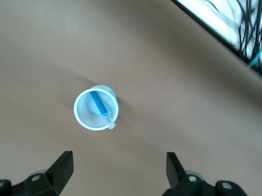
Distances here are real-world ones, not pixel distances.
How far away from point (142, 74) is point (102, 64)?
4.11 inches

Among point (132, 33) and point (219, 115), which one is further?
point (219, 115)

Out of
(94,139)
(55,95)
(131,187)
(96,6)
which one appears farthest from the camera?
(131,187)

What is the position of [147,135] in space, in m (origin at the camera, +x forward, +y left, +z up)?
(0.449, -0.044, -0.106)

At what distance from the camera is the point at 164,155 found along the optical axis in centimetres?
46.7

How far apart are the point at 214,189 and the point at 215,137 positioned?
1.384 feet

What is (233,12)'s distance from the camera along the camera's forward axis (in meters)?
0.40

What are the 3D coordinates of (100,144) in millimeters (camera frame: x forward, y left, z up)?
(442, 88, -129)

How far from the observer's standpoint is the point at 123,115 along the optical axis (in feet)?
1.42

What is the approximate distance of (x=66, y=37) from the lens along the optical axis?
380 millimetres

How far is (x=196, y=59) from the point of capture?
0.42m

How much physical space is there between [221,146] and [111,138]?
1.085ft

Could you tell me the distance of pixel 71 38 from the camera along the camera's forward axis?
1.253 feet

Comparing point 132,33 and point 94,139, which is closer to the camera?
point 132,33

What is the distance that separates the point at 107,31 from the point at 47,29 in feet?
0.47

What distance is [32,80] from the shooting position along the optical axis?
1.286 ft

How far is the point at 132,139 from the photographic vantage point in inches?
17.62

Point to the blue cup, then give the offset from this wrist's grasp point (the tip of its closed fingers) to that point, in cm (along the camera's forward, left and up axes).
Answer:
(86, 113), offset (21.4, 9.7, 2.4)
